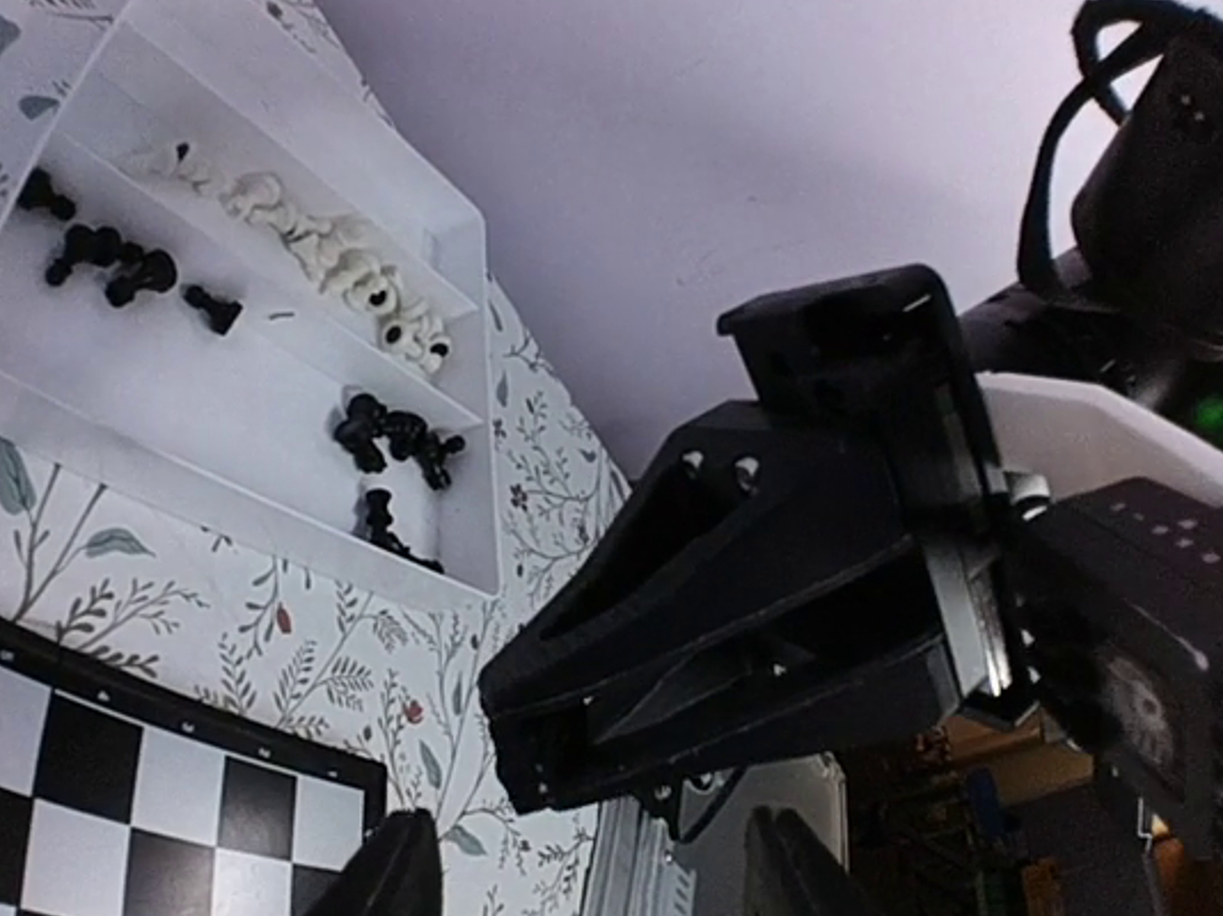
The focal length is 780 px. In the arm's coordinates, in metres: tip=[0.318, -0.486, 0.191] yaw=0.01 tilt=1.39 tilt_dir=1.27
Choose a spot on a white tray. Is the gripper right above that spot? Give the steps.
White tray: at (198, 424)
Going straight down, the gripper lands at: (593, 844)
Offset right in the image: about -0.002 m
Offset up in the image: about 0.173 m
Image right, in the arm's axes = (cos(yaw), sin(yaw)) = (cos(0.01), sin(0.01)) = (1.000, 0.010)
Image up, in the arm's axes = (-sin(yaw), cos(yaw)) = (-0.010, 1.000)
Move = offset right * image right + offset up * image up = -0.002 * (1.000, 0.010) + 0.173 * (-0.010, 1.000) = (-0.004, 0.173) m
New position = tip + move = (0.318, -0.486) + (-0.004, 0.173) = (0.314, -0.313) m
Length of the move = sqrt((-0.004)^2 + 0.173^2) = 0.173 m
Lined up (within 0.02 m)? 0.173 >= 0.02, so no
